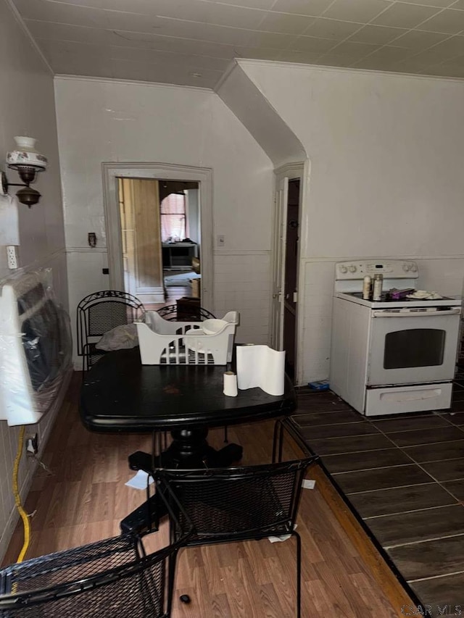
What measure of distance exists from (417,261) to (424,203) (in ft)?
1.71

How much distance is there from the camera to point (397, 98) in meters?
3.55

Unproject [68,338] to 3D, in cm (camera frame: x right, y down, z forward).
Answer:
(-88, 16, 224)

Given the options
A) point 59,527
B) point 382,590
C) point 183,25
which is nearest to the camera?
point 382,590

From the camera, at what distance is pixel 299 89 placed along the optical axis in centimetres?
335

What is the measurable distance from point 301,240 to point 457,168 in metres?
1.62

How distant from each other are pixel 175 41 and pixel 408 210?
2.38 meters

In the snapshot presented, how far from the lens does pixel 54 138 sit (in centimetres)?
357

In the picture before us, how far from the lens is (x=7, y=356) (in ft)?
5.41

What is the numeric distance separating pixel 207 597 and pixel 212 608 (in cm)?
6

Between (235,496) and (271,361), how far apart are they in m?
0.59

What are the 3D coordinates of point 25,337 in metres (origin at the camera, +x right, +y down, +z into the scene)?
(-0.87, 0.12, 1.74)

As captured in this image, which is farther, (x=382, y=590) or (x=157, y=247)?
(x=157, y=247)

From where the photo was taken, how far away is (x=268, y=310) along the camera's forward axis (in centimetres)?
440

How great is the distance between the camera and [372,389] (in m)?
3.11

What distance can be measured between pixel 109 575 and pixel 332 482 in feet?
5.74

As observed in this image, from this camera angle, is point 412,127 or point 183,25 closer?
point 183,25

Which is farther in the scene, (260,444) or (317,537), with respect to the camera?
(260,444)

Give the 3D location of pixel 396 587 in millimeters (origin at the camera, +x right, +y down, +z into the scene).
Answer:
(674, 1142, 1696)

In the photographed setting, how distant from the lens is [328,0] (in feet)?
7.75

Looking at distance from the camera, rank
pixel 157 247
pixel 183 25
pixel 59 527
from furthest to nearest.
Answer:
pixel 157 247 > pixel 183 25 > pixel 59 527

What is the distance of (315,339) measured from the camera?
12.3 feet

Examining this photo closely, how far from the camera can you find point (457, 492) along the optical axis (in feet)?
7.46
